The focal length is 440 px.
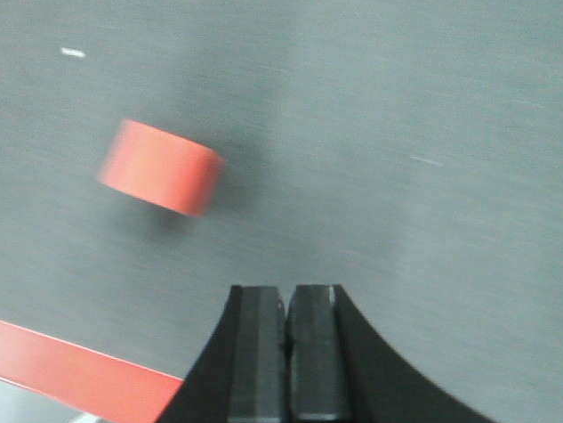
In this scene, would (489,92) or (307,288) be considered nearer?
(307,288)

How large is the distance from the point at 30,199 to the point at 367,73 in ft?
0.640

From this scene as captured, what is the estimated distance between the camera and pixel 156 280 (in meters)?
0.232

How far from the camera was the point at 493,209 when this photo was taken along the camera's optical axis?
0.225m

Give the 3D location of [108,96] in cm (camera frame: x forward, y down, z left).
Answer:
(24.6, -6.4, 9.7)

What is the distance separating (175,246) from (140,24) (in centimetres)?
12.8

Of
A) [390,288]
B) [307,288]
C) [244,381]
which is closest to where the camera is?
[244,381]

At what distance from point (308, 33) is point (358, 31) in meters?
0.028

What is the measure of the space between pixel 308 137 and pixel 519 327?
0.459ft

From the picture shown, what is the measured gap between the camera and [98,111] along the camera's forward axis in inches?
9.66

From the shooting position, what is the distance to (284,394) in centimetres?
7.9

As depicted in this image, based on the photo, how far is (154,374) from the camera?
0.742 feet

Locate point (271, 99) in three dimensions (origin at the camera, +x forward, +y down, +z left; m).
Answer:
(0.239, -0.061, 0.005)

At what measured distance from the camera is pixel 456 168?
22.8 cm

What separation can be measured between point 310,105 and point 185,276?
0.112m

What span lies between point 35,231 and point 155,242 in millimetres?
66

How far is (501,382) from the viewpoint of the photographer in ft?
0.705

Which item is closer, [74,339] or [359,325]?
[359,325]

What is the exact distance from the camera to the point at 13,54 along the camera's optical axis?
25.2cm

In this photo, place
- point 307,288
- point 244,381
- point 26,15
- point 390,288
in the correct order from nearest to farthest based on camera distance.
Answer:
1. point 244,381
2. point 307,288
3. point 390,288
4. point 26,15

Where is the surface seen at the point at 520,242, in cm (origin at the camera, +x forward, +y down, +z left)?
(22.2, 1.5, -11.9)

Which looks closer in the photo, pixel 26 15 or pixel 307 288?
pixel 307 288

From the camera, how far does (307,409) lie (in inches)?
3.05
